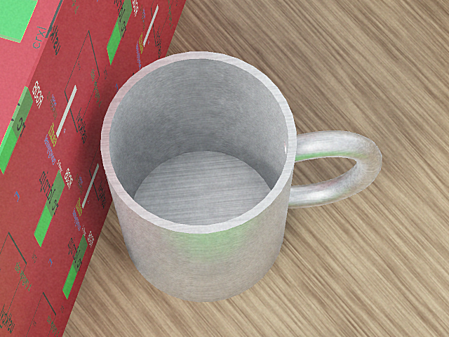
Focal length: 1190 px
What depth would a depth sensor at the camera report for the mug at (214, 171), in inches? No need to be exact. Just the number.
21
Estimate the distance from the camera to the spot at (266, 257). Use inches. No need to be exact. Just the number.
19
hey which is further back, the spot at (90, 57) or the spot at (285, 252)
spot at (285, 252)
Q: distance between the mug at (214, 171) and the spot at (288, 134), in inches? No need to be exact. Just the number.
4
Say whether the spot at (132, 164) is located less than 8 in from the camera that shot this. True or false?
false
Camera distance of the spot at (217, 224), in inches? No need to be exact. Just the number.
16
